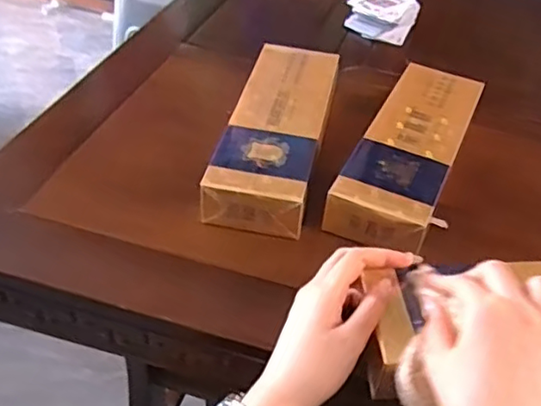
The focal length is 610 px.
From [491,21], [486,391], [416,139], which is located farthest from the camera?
[491,21]

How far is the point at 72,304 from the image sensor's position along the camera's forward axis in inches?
20.36

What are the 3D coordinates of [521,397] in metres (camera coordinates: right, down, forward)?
(0.140, 0.109, 0.325)

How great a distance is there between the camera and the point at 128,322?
49.7 centimetres

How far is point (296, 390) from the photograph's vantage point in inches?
15.14

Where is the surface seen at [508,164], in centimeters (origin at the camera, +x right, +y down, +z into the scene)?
(24.5, -4.0, 61.4)

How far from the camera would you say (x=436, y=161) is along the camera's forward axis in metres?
0.557

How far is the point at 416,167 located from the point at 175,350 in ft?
0.876

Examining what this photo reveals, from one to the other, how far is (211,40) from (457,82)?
1.090ft

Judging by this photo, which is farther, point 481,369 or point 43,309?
point 43,309

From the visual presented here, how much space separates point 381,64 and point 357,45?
0.052m

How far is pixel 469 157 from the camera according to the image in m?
0.611

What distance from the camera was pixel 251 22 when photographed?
87.2 cm

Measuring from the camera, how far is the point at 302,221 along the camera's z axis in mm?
545

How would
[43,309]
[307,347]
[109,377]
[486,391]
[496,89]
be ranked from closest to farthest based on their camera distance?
[486,391]
[307,347]
[43,309]
[496,89]
[109,377]

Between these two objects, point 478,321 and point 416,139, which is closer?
point 478,321

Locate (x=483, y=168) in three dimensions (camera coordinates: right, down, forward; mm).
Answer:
(216, -35, 606)

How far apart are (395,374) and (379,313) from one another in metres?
0.043

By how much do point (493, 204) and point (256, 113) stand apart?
0.815 ft

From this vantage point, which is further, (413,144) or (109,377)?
(109,377)

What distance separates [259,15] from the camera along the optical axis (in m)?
0.889

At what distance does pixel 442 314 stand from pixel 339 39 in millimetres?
577

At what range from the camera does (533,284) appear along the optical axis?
37.4 cm
